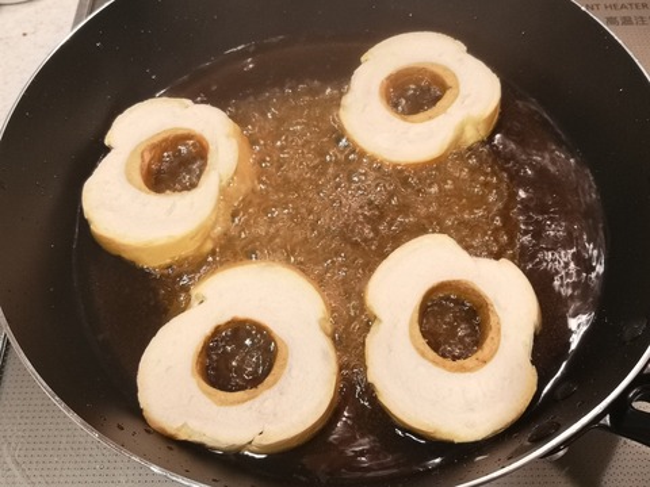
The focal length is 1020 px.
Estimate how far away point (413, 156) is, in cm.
44.9
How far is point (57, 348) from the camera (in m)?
0.415
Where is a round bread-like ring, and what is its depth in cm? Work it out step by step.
Position in the image: (434, 375)
Edges: (425, 237), (474, 440)
Apparent size = sqrt((474 - 425)^2 + (440 - 237)^2) = 209 px
True size: about 8.0 cm
Distance = focal length * true size / apparent size = 1020 * 8.0 / 209 = 39.0 cm
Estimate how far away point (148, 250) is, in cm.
43.0
